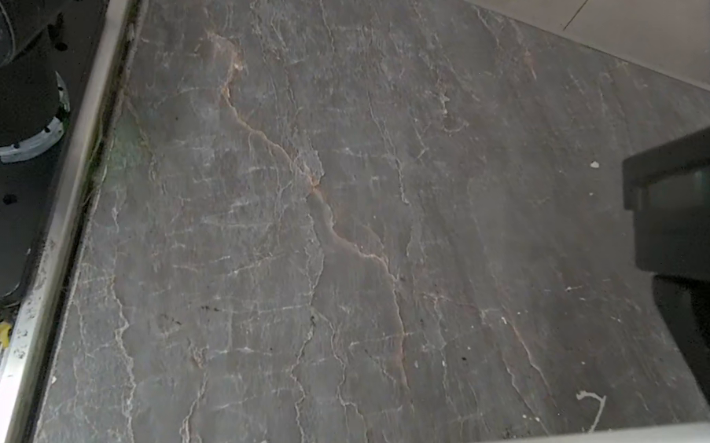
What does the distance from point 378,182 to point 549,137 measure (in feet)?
0.601

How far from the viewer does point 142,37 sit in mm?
367

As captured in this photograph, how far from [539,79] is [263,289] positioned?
33.8 cm

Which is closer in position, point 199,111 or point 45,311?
point 45,311

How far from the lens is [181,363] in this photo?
10.70 inches

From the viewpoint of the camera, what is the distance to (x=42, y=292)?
0.267 meters

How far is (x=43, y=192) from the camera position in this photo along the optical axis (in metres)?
0.283

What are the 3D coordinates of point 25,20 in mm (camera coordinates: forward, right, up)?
(204, -119, 67)

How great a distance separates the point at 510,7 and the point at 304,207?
1.363ft

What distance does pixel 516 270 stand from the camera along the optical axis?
14.83 inches

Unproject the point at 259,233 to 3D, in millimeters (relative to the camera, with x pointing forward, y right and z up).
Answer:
(323, -57, -9)

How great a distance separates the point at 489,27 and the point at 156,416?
1.403 ft

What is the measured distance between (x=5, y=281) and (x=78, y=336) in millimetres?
40

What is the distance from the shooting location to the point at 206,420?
10.30 inches

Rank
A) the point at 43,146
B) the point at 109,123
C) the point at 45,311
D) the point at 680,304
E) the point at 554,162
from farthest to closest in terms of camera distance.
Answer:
the point at 554,162 → the point at 109,123 → the point at 43,146 → the point at 45,311 → the point at 680,304

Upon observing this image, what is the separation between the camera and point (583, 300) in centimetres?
38.4

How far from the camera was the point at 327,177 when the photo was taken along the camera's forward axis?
361 mm

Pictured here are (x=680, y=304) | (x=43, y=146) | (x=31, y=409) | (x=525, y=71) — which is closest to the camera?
(x=680, y=304)

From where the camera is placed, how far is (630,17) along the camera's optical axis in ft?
2.066

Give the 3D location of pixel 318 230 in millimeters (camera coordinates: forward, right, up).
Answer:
(338, -23, -7)

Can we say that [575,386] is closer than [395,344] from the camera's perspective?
No

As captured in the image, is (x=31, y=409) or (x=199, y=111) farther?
(x=199, y=111)

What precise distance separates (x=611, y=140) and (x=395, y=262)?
10.92 inches
